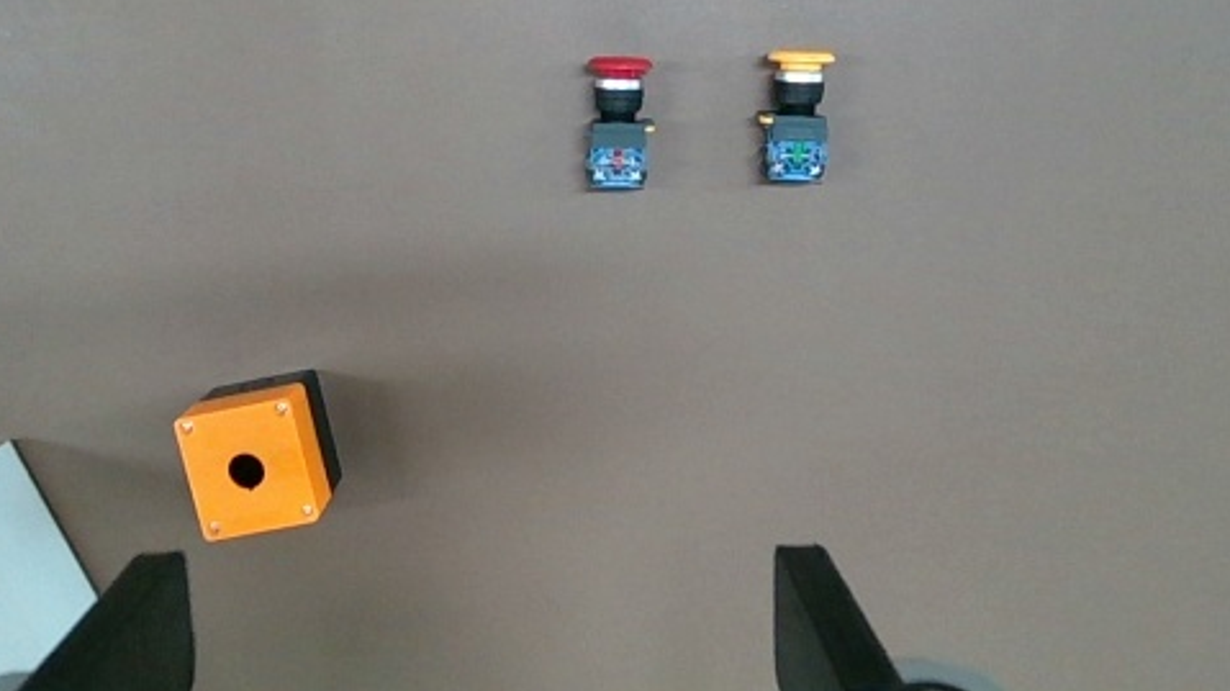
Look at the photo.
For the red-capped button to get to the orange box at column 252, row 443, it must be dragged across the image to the left.
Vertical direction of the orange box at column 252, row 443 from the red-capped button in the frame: down
